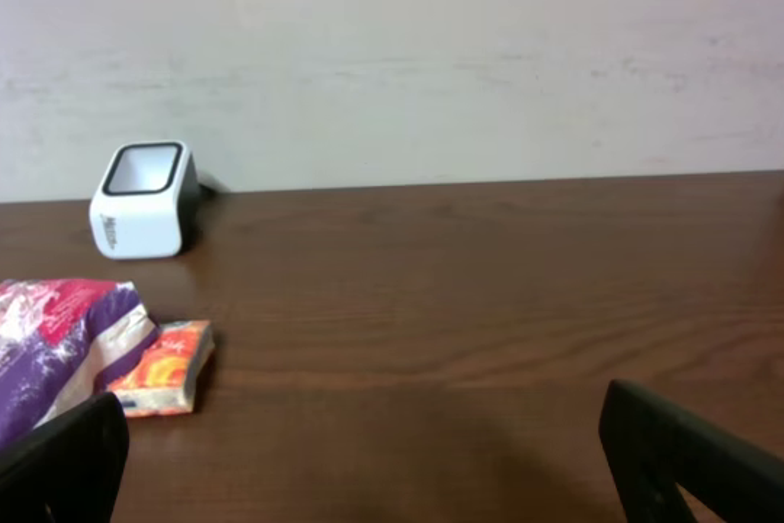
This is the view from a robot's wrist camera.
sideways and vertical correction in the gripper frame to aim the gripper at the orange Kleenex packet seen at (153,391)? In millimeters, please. left by 125 millimeters, down by 123 millimeters
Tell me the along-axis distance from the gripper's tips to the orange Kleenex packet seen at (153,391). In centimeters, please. 16 centimeters
